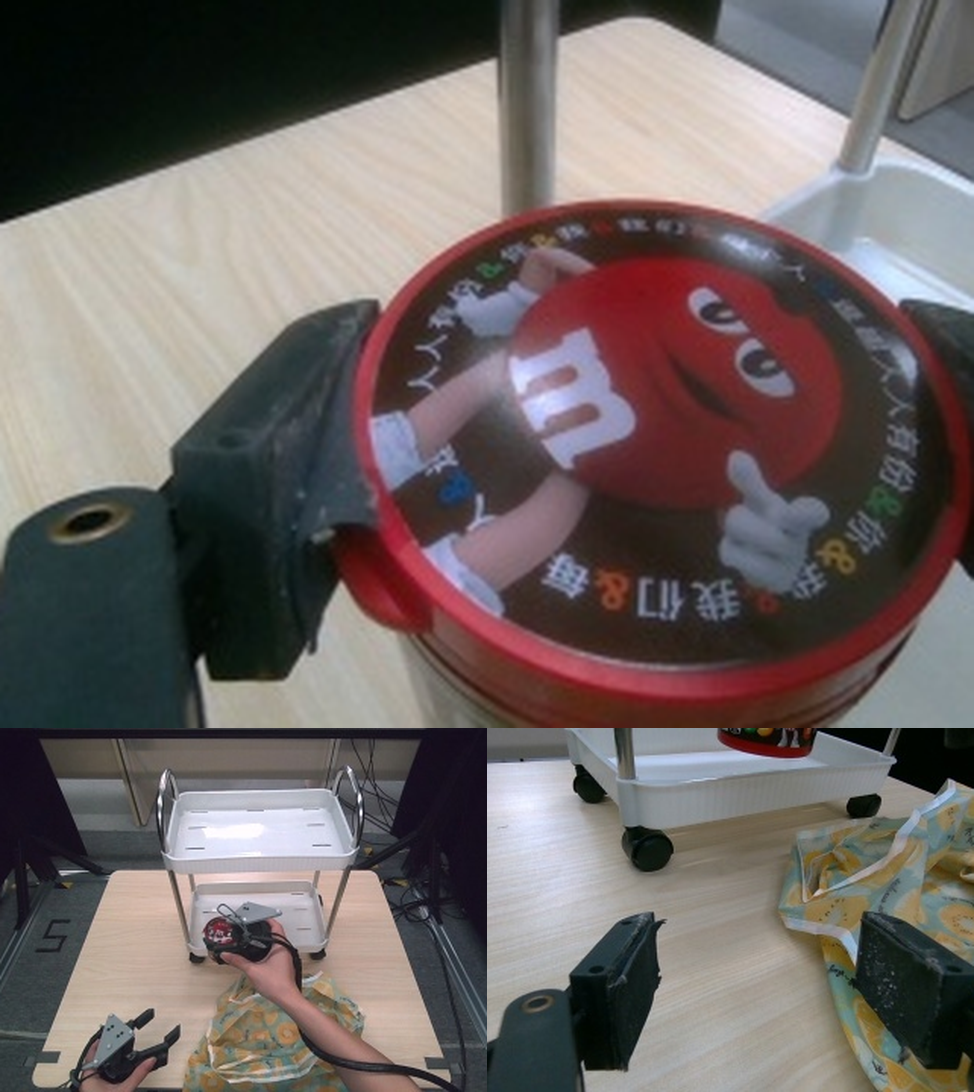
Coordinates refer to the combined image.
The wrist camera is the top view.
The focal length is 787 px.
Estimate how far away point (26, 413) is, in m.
0.296
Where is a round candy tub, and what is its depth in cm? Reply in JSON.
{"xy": [661, 440], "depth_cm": 7.8}
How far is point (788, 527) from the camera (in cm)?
7.3
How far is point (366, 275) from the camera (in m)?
0.358
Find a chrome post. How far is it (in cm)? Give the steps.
Location: (529, 34)
Opposite edges: (500, 40), (557, 40)
Size in pixels = 557 − 500 = 57 px
Physical size ≈ 1.1 cm
Depth = focal length × physical size / size in pixels = 787 × 1.1 / 57 = 15.2 cm
